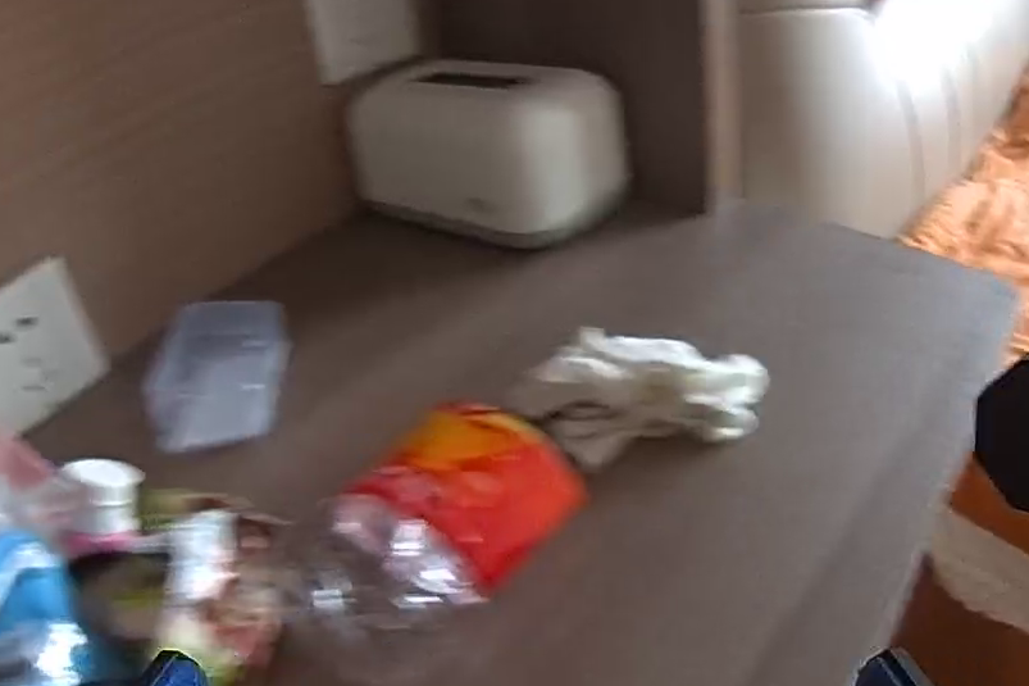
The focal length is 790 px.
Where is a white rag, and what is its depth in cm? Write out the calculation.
Pixel: (602, 391)
Opposite edges: (515, 387), (755, 424)
Apparent size = sqrt((755 - 515)^2 + (424 - 387)^2) = 243 px
Actual size: about 10.4 cm
Depth = focal length * actual size / apparent size = 790 * 10.4 / 243 = 33.8 cm
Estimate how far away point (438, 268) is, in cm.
47.4
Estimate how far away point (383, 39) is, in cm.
50.1
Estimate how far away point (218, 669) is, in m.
0.229
